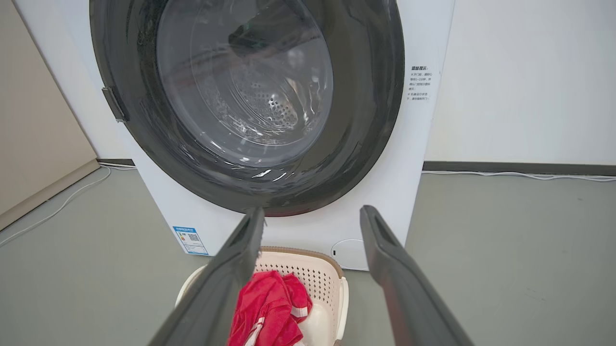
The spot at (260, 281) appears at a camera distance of 506 millimetres.
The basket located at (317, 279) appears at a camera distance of 517 millimetres.
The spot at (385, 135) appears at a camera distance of 345 millimetres.
